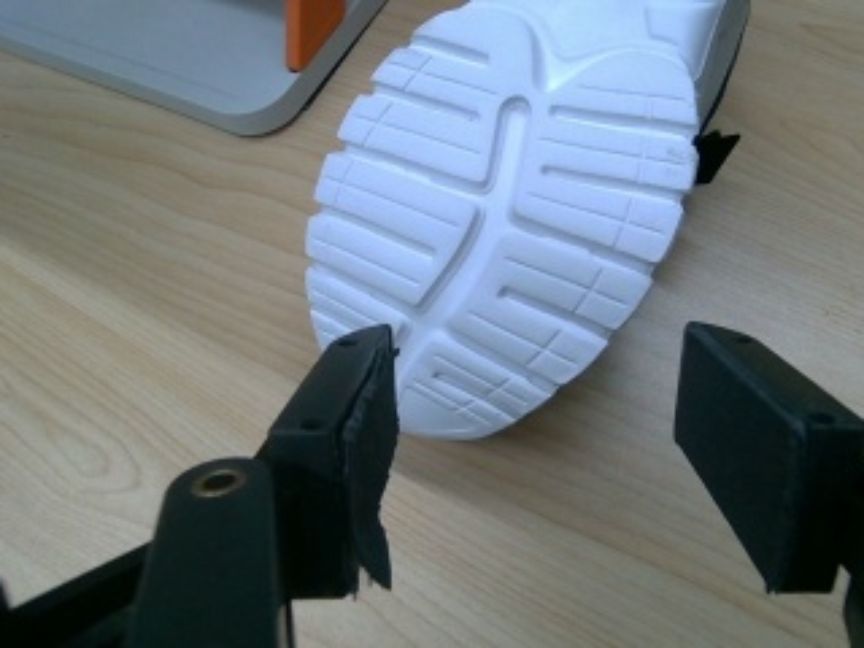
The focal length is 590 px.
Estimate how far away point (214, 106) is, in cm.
24.8
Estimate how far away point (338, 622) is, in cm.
17.5
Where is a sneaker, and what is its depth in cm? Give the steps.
Position in the image: (506, 182)
Edge pixels: (341, 139), (667, 245)
Apparent size = √((667 - 341)² + (245 - 139)²) = 343 px
Physical size ≈ 9.4 cm
Distance from the camera = focal length × physical size / apparent size = 590 × 9.4 / 343 = 16.2 cm
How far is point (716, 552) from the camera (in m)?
0.17
